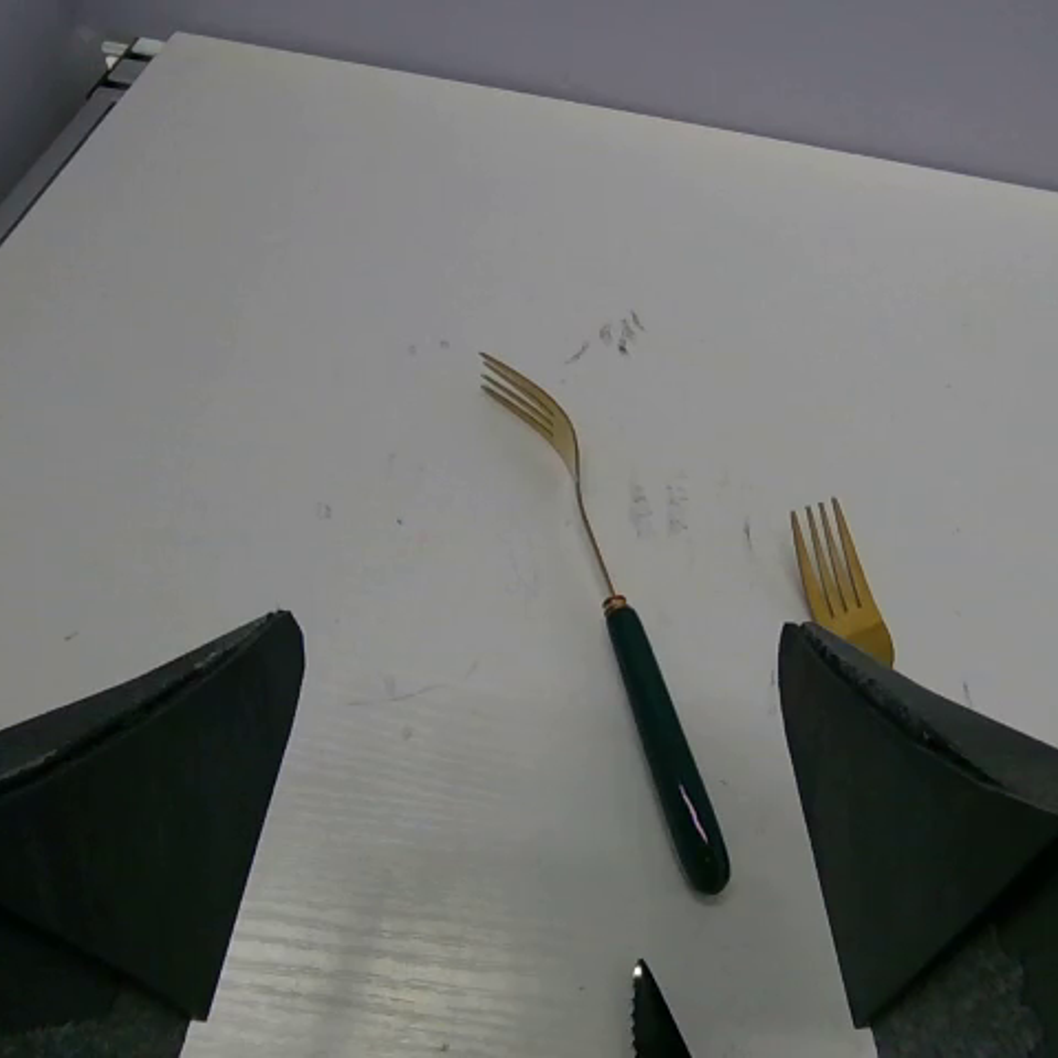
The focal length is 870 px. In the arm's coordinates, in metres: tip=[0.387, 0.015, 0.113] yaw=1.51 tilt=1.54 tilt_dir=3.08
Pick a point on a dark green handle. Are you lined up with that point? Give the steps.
Dark green handle: at (684, 794)
Going straight down, the gripper lands at: (502, 833)
Gap right in the image ≈ 0.048 m
Gap up in the image ≈ 0.011 m
Image right, in the arm's axes = (cos(yaw), sin(yaw)) = (cos(1.51), sin(1.51)) = (0.061, 0.998)
Image up, in the arm's axes = (-sin(yaw), cos(yaw)) = (-0.998, 0.061)
Move = gap right × image right + gap up × image up = 0.048 × (0.061, 0.998) + 0.011 × (-0.998, 0.061) = (-0.008, 0.049) m
Target = tip + move = (0.387, 0.015) + (-0.008, 0.049) = (0.379, 0.064) m
Length of the move = √((-0.008)² + 0.049²) = 0.050 m
Lined up (within 0.02 m)? 0.050 ≥ 0.02, so no
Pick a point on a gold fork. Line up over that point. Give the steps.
Gold fork: at (834, 583)
Going straight down, the gripper lands at: (502, 833)
Gap right in the image ≈ 0.105 m
Gap up in the image ≈ 0.088 m
Image right, in the arm's axes = (cos(yaw), sin(yaw)) = (cos(1.51), sin(1.51)) = (0.061, 0.998)
Image up, in the arm's axes = (-sin(yaw), cos(yaw)) = (-0.998, 0.061)
Move = gap right × image right + gap up × image up = 0.105 × (0.061, 0.998) + 0.088 × (-0.998, 0.061) = (-0.081, 0.110) m
Target = tip + move = (0.387, 0.015) + (-0.081, 0.110) = (0.306, 0.125) m
Length of the move = √((-0.081)² + 0.110²) = 0.137 m
Lined up before moving (within 0.02 m)? 0.137 ≥ 0.02, so no
